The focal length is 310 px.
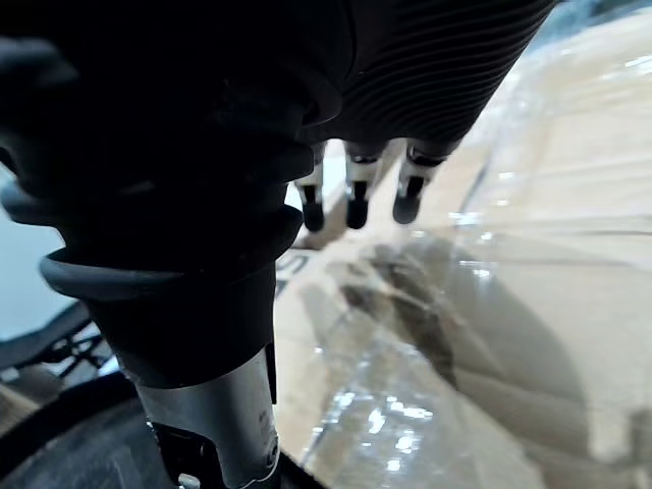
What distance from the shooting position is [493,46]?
0.062 m

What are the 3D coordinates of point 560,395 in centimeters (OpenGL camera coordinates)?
(7.1, -4.1, -9.0)

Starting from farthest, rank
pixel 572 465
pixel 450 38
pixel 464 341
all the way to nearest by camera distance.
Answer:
pixel 464 341 → pixel 572 465 → pixel 450 38

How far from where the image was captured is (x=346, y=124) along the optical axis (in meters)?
0.085

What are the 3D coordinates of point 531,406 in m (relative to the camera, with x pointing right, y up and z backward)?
(0.064, -0.045, -0.093)

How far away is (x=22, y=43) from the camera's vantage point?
0.115ft

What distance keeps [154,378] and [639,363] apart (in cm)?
12.7

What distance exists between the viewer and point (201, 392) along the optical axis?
0.066m

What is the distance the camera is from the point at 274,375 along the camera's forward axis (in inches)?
3.43

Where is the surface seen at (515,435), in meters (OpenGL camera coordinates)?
(0.058, -0.052, -0.090)

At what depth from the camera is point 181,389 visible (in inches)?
2.56

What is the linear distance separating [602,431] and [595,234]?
71mm

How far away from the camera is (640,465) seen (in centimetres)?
7.2

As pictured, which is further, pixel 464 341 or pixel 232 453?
pixel 464 341

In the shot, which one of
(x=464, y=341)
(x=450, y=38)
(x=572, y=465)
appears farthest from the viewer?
(x=464, y=341)

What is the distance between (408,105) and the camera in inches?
3.00

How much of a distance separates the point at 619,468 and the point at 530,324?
0.044 metres

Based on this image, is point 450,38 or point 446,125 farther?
point 446,125

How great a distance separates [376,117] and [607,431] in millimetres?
103

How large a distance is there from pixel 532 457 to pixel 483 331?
4.1 cm

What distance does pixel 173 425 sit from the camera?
0.232 feet
